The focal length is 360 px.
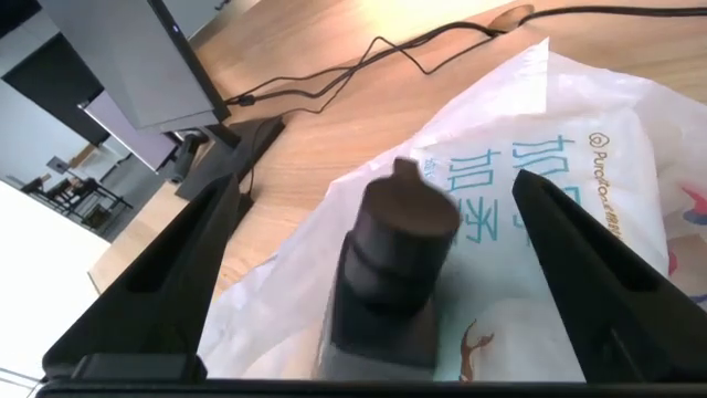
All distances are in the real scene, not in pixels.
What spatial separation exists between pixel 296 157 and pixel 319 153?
0.156 ft

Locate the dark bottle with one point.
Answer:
(393,265)

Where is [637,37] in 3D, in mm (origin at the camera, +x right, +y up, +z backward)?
(204, 119, -258)

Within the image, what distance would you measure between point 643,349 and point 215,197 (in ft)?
0.35

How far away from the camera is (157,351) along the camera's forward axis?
0.07m

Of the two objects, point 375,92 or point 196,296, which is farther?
point 375,92

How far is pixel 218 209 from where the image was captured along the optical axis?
0.341 feet

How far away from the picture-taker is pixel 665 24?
251 mm

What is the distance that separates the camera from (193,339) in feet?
0.28

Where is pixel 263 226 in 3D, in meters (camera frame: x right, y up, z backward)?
(-0.103, -0.028, -0.415)

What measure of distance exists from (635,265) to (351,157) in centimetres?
32.3

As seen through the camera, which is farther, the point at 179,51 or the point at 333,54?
the point at 333,54

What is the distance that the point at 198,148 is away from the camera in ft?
2.69

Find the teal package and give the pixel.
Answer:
(552, 166)

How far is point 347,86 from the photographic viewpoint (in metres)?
0.51

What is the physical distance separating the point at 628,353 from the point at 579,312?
1.6 centimetres

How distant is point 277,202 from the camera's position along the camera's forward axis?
16.80 inches

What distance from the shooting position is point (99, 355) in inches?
2.43

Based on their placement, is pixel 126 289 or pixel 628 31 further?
pixel 628 31
